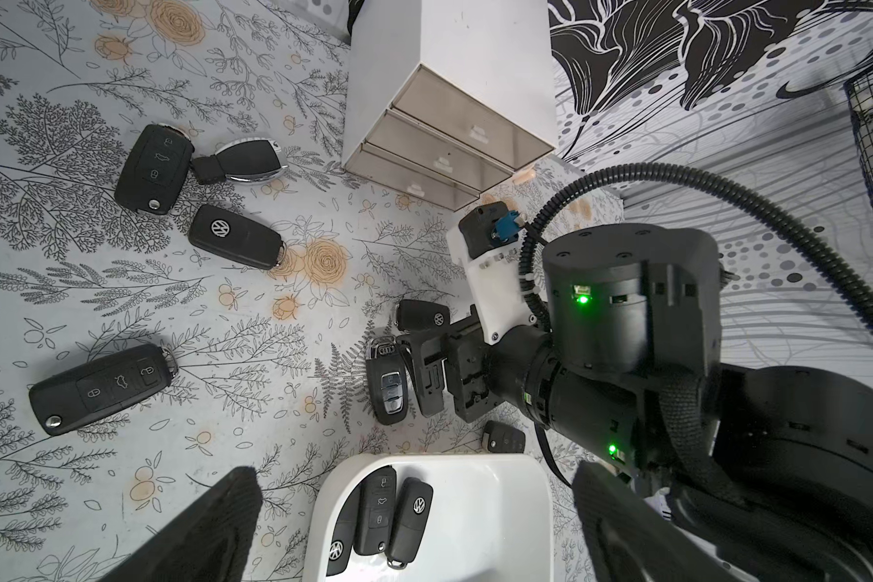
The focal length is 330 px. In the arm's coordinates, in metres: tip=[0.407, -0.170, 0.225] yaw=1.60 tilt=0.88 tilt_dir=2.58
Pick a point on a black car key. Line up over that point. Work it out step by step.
Black car key: pixel (85, 394)
Where the gripper would land: (264, 410)
Offset right in the image ≈ -0.107 m
Offset up in the image ≈ 0.017 m
Image right, in the arm's axes = (cos(yaw), sin(yaw)) = (cos(1.60), sin(1.60)) = (-0.029, 1.000)
Image up, in the arm's axes = (-sin(yaw), cos(yaw)) = (-1.000, -0.029)
Move = offset right × image right + offset up × image up = -0.107 × (-0.029, 1.000) + 0.017 × (-1.000, -0.029) = (-0.014, -0.107) m
Target = tip + move = (0.407, -0.170) + (-0.014, -0.107) = (0.393, -0.277) m
Distance to move = √((-0.014)² + (-0.107)²) = 0.108 m
Lined up before the move (within 0.02 m)? 0.108 ≥ 0.02, so no
